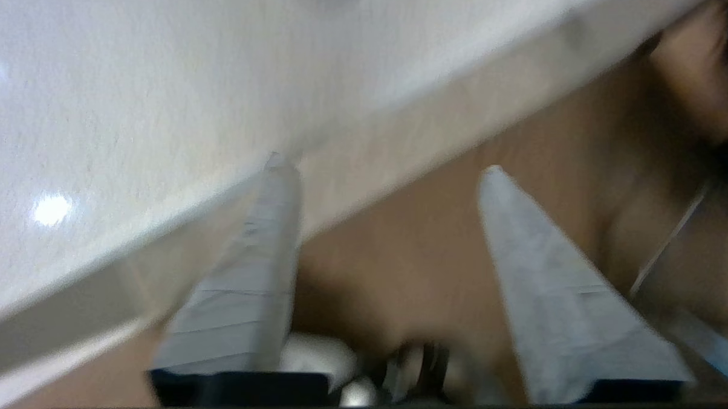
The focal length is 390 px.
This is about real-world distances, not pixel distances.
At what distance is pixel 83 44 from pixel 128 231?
0.497ft

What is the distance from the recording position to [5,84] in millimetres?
295

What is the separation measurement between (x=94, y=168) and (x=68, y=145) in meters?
0.03

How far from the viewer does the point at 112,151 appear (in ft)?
1.00

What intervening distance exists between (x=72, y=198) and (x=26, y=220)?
0.04 metres

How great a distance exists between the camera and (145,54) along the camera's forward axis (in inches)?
12.02

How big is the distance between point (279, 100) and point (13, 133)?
0.677 feet

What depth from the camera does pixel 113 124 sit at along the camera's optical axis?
11.95 inches

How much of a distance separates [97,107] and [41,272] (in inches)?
5.51

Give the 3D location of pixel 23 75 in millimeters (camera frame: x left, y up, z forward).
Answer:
(264, 100, 297)

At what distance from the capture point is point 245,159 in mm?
316

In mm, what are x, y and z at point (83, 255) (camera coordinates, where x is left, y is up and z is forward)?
(226, -42, 308)

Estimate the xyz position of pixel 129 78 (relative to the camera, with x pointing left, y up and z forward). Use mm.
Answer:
(186, 99, 304)

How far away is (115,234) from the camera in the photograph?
1.013 feet

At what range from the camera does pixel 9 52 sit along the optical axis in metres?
0.30

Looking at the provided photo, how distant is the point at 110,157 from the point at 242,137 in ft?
0.34

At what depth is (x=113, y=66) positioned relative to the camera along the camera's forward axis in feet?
0.99

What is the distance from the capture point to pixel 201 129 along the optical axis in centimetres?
31.1
